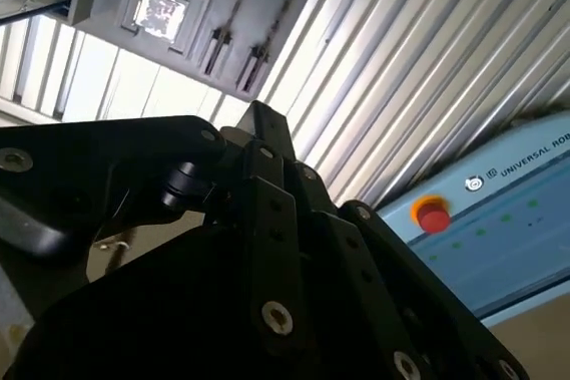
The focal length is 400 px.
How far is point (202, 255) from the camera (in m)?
0.079
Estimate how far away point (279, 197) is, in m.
0.095
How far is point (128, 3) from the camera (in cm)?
31.8
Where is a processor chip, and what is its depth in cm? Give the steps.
Pixel: (159, 16)
Edge pixels: (139, 4), (181, 22)
Size in the image = sqrt((181 - 139)^2 + (22 - 4)^2) = 46 px
Physical size ≈ 3.6 cm
Distance = focal length * physical size / size in the image = 400 * 3.6 / 46 = 31.3 cm
